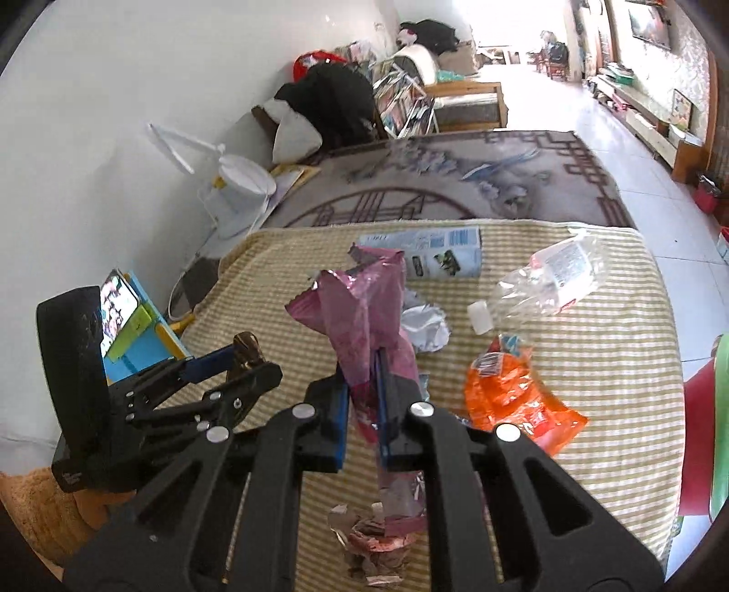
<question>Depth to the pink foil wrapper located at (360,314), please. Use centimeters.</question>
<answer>The pink foil wrapper located at (360,314) sits about 9.1 cm away.</answer>
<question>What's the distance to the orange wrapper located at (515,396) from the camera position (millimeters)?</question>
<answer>Maybe 176 mm.</answer>
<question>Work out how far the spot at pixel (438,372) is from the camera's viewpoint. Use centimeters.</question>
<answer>Estimated at 25.8 cm.</answer>
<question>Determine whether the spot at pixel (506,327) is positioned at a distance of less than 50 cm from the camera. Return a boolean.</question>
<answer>true</answer>
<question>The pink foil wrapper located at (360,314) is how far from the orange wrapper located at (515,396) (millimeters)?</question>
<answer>Just about 160 mm.</answer>
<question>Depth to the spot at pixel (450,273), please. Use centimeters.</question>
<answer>Roughly 31.8 cm from the viewpoint.</answer>
